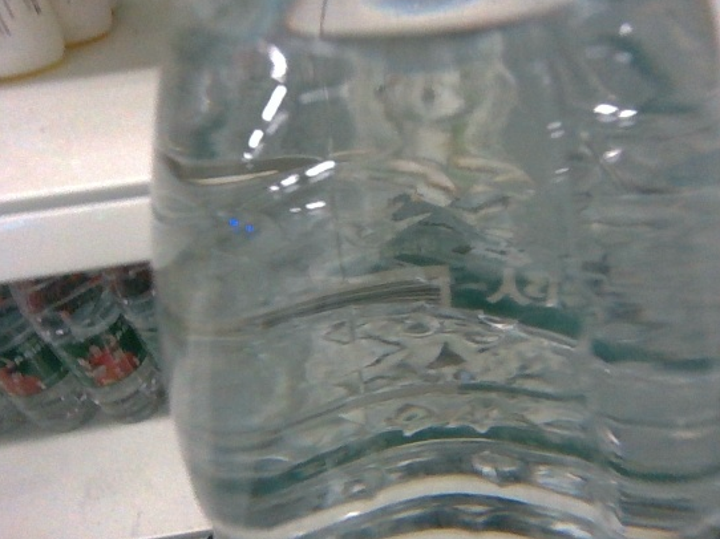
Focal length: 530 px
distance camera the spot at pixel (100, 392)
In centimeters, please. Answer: ~44 centimeters
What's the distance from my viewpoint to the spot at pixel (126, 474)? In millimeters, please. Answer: ~449 millimeters
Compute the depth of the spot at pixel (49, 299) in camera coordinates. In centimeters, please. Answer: ~39 centimeters
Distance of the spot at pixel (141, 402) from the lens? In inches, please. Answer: ~18 inches
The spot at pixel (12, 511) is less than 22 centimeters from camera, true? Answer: no
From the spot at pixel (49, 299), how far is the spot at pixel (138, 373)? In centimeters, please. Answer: ~10 centimeters
